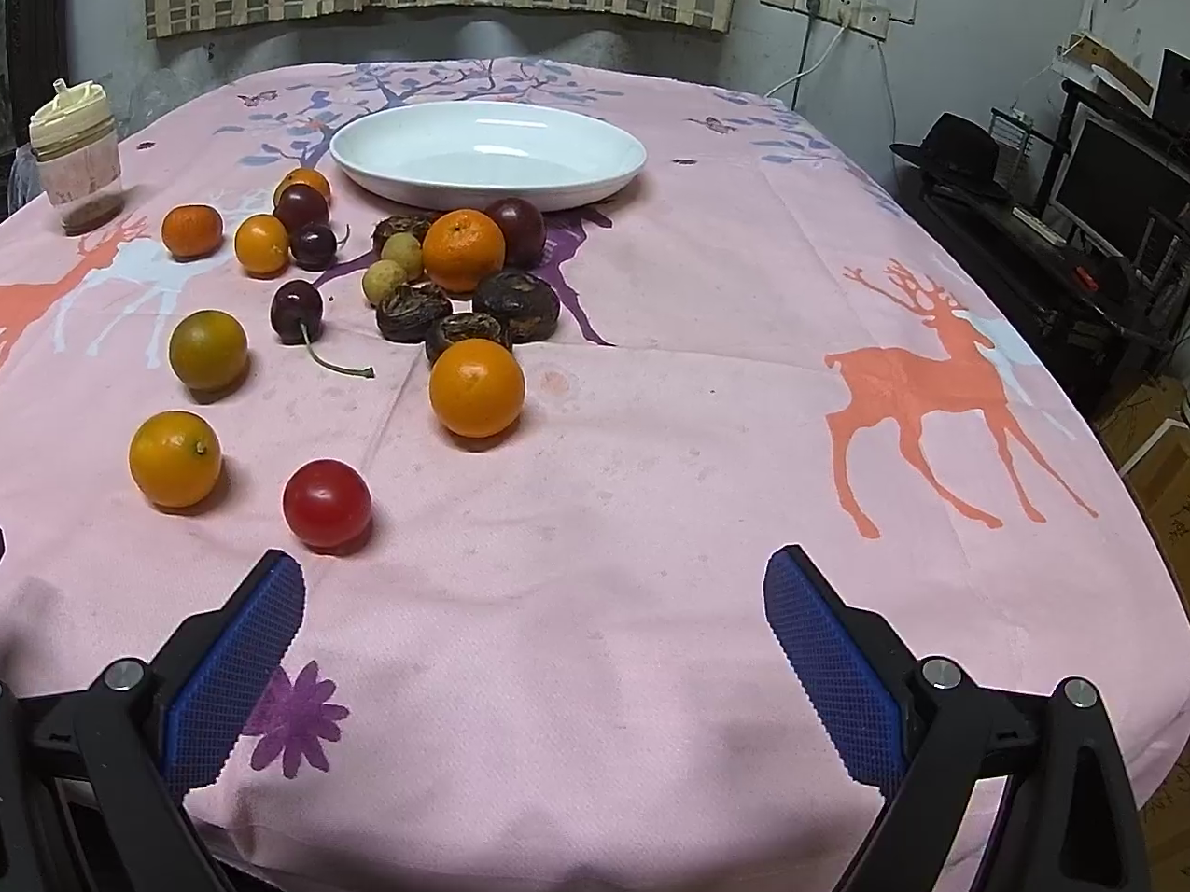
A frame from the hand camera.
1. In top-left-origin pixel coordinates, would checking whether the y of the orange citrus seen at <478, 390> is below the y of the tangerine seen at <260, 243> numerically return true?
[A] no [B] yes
A
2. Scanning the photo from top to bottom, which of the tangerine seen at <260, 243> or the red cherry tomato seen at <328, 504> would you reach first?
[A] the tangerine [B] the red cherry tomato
A
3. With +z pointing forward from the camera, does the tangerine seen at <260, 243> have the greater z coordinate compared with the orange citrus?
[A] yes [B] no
A
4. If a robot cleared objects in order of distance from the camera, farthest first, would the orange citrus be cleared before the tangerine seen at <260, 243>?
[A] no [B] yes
A
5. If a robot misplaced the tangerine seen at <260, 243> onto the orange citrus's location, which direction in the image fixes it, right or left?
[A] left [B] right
A
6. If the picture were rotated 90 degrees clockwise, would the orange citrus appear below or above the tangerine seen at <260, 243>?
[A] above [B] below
B
